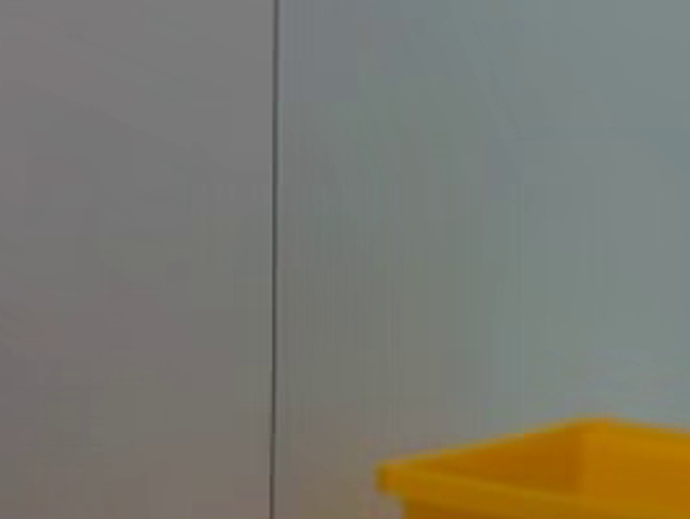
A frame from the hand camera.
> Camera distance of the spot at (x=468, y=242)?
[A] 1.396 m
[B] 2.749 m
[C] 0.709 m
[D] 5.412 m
C
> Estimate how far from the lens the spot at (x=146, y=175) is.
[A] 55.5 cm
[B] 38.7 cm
A
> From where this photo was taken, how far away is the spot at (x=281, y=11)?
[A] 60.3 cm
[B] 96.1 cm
A
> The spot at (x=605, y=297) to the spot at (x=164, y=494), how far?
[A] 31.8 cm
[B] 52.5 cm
A
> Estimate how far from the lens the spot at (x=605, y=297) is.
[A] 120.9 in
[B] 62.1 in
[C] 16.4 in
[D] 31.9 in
D
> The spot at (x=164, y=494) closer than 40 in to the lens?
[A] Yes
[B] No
A
